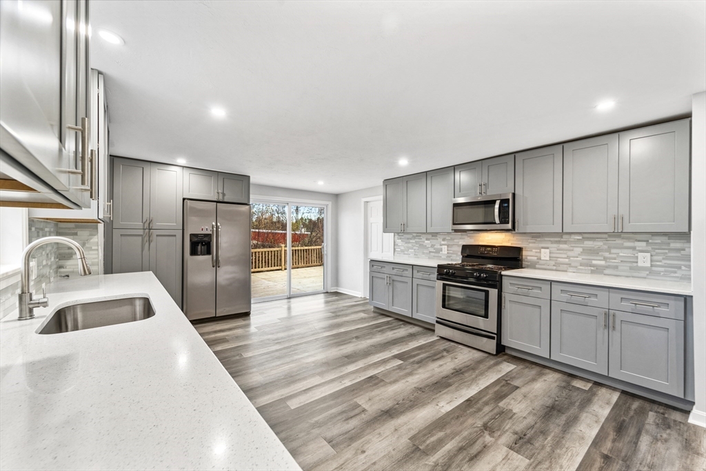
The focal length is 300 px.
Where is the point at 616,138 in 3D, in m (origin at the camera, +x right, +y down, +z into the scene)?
(2.36, -0.87, 2.72)

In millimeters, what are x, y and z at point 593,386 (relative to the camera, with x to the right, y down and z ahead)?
(2062, 1296, 2600)

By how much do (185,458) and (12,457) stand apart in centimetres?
31

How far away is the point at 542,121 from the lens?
2.53 m

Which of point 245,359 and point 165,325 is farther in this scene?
point 245,359

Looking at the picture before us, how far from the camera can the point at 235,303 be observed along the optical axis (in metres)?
4.61

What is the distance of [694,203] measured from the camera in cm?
209

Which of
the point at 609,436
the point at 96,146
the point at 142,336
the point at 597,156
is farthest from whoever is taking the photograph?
the point at 597,156

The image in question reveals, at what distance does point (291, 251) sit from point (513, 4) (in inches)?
206

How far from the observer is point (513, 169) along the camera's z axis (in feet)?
11.2

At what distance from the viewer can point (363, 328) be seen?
4.11 metres

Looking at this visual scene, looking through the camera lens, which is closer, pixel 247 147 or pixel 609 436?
pixel 609 436

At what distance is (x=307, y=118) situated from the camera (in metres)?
2.48

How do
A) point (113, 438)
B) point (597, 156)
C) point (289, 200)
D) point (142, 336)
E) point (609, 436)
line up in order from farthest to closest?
point (289, 200) > point (597, 156) > point (609, 436) > point (142, 336) > point (113, 438)

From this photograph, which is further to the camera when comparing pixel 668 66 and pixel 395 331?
pixel 395 331

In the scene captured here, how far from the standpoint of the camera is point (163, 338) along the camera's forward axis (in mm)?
1168

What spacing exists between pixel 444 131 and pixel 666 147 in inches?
69.0

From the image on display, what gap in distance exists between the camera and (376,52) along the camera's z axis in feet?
5.27

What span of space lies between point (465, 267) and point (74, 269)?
4161 mm

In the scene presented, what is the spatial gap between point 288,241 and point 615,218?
15.9 feet

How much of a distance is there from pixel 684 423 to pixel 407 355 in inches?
80.6

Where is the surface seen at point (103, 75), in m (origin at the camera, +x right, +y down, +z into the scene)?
(-1.47, -0.94, 1.78)

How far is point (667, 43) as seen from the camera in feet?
4.99
